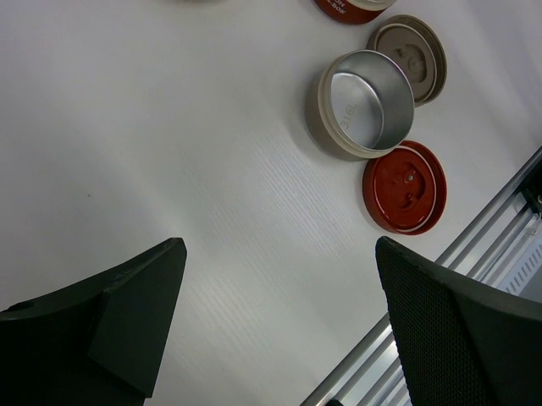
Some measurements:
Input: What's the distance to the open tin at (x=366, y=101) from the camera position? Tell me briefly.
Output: The depth of the open tin at (x=366, y=101) is 39.8 cm.
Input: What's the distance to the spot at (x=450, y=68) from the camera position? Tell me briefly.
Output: The depth of the spot at (x=450, y=68) is 46.3 cm.
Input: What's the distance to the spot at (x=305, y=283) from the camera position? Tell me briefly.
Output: The depth of the spot at (x=305, y=283) is 36.1 cm.
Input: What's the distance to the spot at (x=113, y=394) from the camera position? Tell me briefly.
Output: The depth of the spot at (x=113, y=394) is 8.9 cm.
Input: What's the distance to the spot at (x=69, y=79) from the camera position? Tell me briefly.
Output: The depth of the spot at (x=69, y=79) is 29.2 cm.
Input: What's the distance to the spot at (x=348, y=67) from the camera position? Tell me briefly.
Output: The depth of the spot at (x=348, y=67) is 37.5 cm.
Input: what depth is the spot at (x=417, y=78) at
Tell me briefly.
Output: The range from the camera to the spot at (x=417, y=78) is 43.3 cm.
